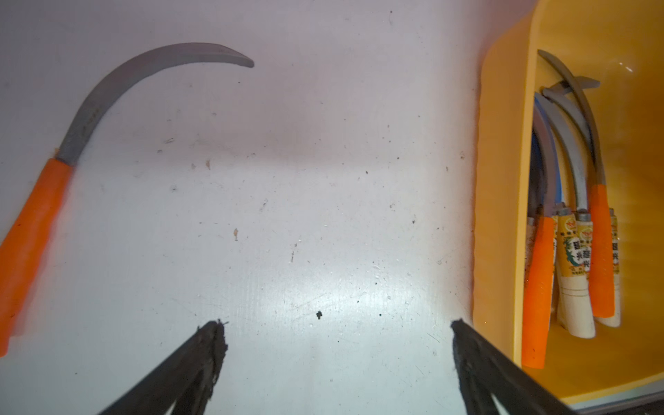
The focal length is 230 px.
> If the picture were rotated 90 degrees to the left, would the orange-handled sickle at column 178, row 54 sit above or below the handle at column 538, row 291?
below
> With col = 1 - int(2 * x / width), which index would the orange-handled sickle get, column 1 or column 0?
column 1
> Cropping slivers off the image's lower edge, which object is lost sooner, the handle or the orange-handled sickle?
the handle
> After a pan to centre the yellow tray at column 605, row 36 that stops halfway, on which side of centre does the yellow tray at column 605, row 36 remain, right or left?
right
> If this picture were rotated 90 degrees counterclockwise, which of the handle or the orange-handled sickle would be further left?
the orange-handled sickle
